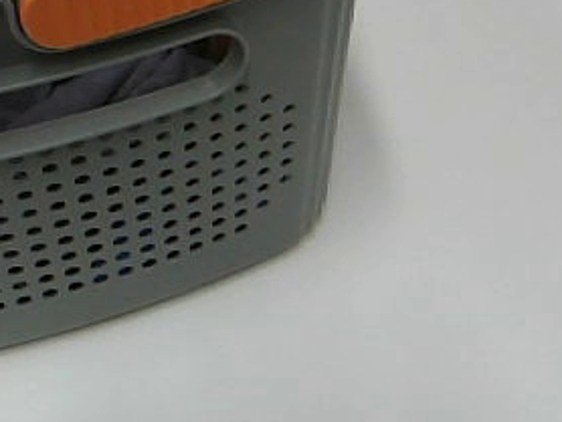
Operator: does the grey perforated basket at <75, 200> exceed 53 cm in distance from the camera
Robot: No.
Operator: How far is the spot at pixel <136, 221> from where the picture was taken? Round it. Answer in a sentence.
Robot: The estimated depth of the spot at pixel <136, 221> from the camera is 37 cm.
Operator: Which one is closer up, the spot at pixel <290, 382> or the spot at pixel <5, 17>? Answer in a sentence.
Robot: Measured from the camera, the closer of the spot at pixel <290, 382> and the spot at pixel <5, 17> is the spot at pixel <5, 17>.
